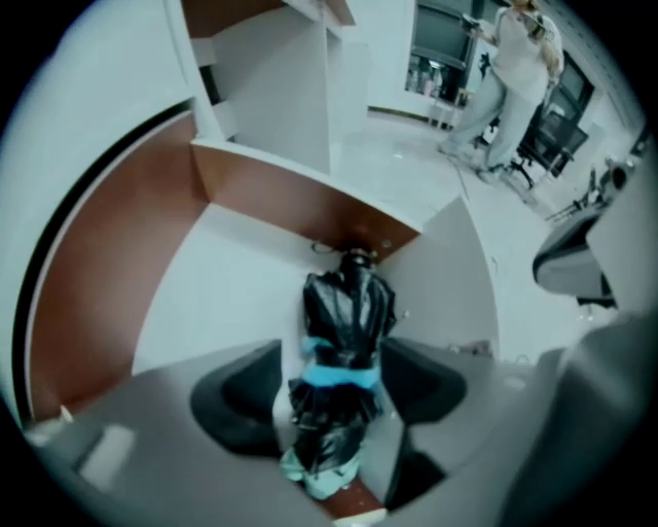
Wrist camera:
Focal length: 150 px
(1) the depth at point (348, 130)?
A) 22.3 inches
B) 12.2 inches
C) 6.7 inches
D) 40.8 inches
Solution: D)
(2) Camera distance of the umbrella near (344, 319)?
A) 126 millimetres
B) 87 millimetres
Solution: A)
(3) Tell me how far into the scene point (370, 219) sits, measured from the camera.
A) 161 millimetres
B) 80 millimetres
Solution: A)
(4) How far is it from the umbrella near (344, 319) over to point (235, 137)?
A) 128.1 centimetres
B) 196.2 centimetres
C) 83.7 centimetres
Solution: C)
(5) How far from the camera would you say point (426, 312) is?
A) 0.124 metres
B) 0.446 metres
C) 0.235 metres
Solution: A)
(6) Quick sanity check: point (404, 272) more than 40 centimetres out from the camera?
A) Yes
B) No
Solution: B)
